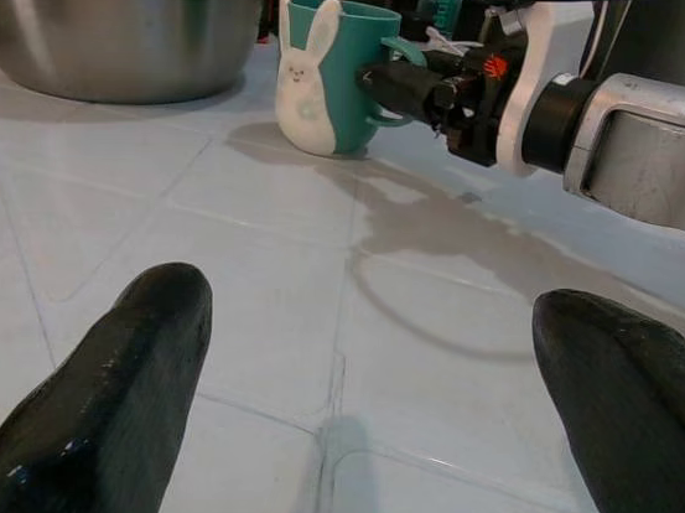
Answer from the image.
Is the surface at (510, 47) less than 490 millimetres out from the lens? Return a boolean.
true
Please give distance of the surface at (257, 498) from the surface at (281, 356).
59 millimetres
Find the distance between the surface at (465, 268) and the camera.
265 millimetres
